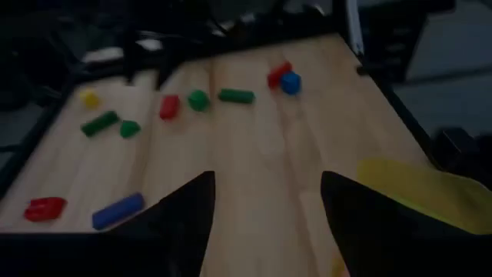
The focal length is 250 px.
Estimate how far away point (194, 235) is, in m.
0.078
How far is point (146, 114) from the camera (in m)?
0.547
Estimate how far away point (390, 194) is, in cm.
32.2
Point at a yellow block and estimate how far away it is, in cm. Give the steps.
Position in the image: (89, 98)
Edges: (84, 90), (95, 107)
Size in pixels = √((95 − 84)² + (107 − 90)²) = 20 px
Actual size ≈ 4.6 cm
Distance from the camera = focal length × actual size / size in pixels = 250 × 4.6 / 20 = 57.5 cm
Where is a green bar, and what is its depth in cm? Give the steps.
Position in the image: (108, 118)
Edges: (83, 132), (116, 114)
Size in pixels = √((116 − 83)² + (132 − 114)²) = 38 px
Actual size ≈ 7.5 cm
Distance from the camera = focal length × actual size / size in pixels = 250 × 7.5 / 38 = 49.3 cm
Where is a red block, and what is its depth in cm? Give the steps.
Position in the image: (44, 208)
Edges: (43, 197), (46, 219)
Size in pixels = √((46 − 43)² + (219 − 197)²) = 22 px
Actual size ≈ 3.6 cm
Distance from the camera = focal length × actual size / size in pixels = 250 × 3.6 / 22 = 40.9 cm
